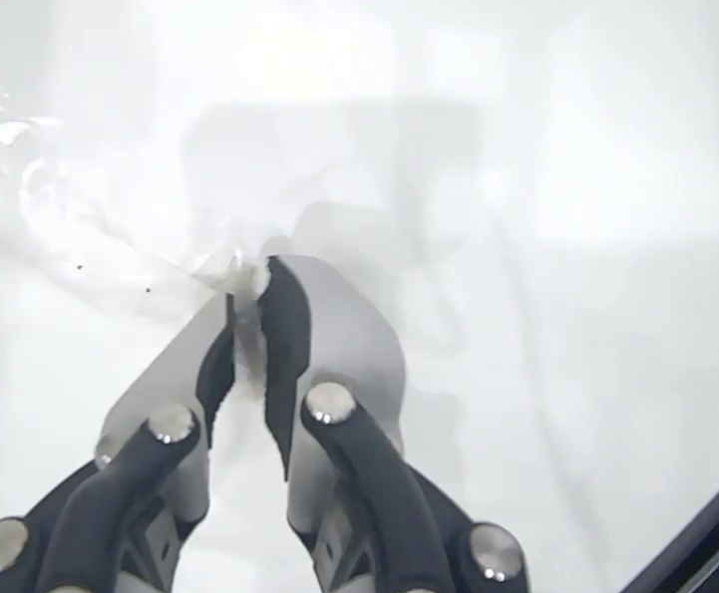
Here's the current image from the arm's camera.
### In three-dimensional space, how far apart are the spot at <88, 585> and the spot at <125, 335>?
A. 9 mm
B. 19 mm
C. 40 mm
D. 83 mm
D. 83 mm

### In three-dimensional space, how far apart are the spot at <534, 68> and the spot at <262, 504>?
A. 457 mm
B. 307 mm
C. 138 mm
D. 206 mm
C. 138 mm

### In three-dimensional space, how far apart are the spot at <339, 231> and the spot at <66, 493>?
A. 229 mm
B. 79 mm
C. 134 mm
B. 79 mm

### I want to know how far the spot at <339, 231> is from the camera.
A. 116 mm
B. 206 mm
A. 116 mm

